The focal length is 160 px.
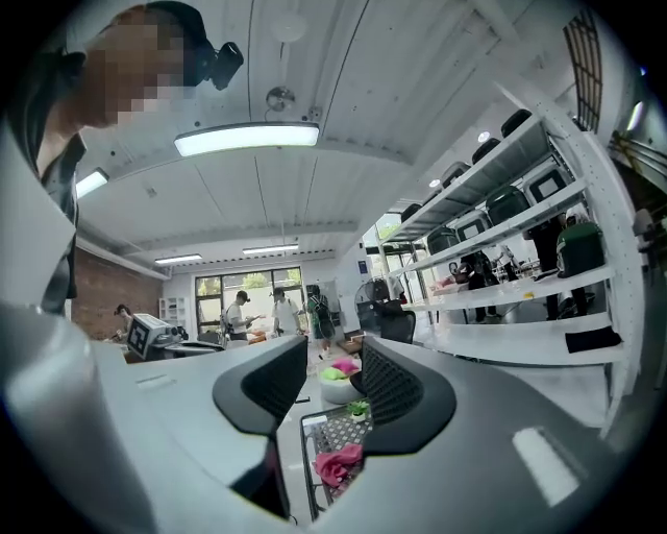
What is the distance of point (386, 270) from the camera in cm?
187.1

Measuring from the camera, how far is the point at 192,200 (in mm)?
1737

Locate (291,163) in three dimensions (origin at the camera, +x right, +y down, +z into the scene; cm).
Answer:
(-52.3, -117.0, 169.7)

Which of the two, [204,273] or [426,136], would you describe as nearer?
[426,136]

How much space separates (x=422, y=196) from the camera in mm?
6108

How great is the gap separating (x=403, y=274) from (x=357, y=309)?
2683mm

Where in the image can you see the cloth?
[340, 463]

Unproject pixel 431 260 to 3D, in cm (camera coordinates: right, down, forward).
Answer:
(82.7, 0.0, 121.8)

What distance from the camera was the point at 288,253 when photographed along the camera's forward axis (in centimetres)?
470.6

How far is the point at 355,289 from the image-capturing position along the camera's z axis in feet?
16.31

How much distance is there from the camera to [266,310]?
14.167ft

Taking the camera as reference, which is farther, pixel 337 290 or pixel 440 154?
pixel 337 290

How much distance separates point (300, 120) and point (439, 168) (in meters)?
5.18

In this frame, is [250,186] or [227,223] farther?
[227,223]

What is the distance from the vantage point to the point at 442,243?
1254 mm

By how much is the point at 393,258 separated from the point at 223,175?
6023mm

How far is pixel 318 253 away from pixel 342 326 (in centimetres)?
235.4

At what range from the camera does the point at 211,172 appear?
145.3 cm
